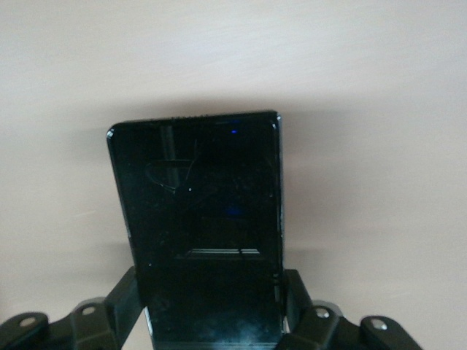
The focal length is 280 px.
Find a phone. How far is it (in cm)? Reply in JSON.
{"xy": [198, 179], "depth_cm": 11.6}
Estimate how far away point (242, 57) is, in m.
0.137
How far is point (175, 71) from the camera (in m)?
0.139
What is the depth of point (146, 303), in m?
0.138
